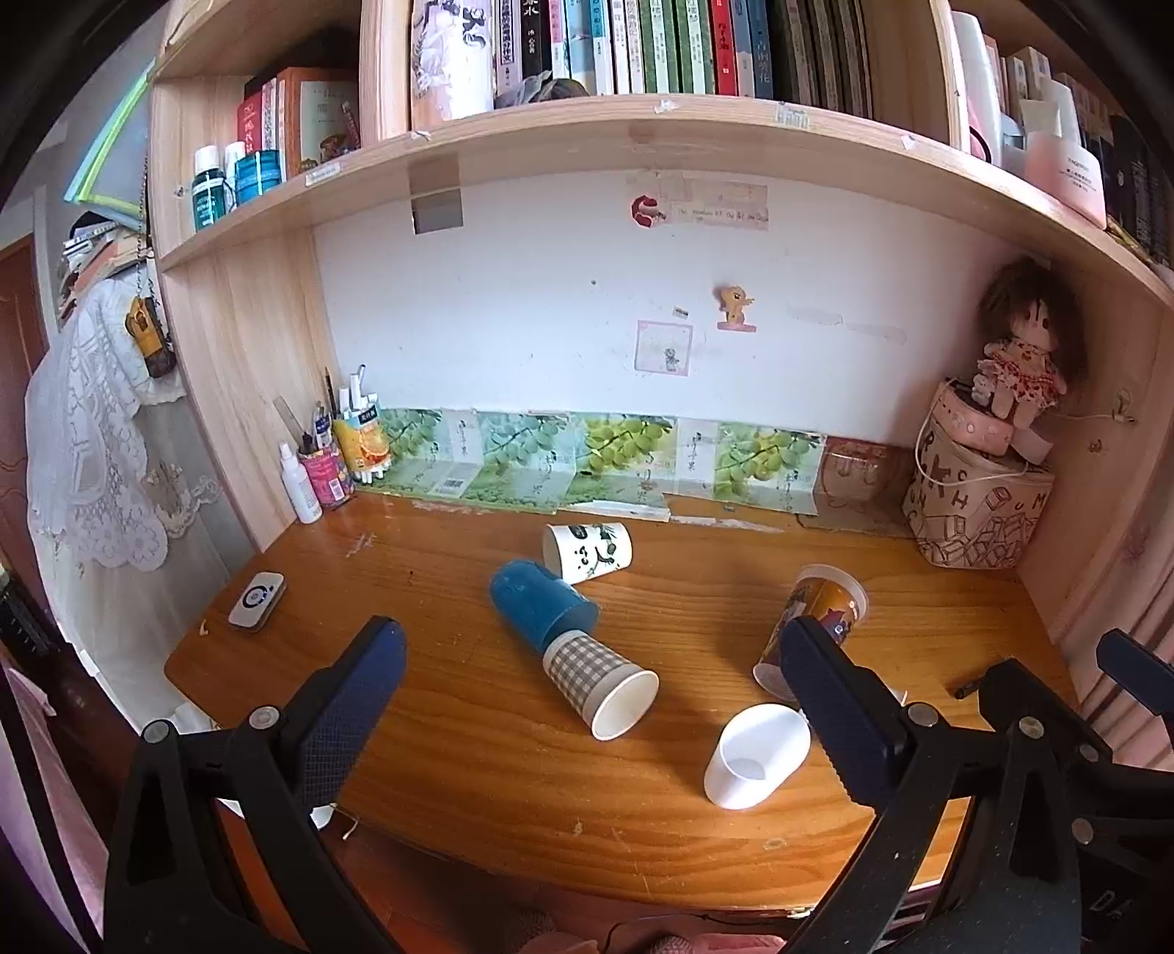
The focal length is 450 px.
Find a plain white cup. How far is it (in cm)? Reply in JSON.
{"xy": [756, 756], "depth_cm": 25.9}
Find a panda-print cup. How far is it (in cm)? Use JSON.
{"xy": [587, 553], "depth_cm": 46.8}
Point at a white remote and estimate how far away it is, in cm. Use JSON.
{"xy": [254, 599], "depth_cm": 45.0}
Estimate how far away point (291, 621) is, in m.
0.449
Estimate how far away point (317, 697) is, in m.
0.072
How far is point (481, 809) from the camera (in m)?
0.289
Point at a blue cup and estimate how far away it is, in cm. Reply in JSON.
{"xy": [540, 603], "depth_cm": 40.4}
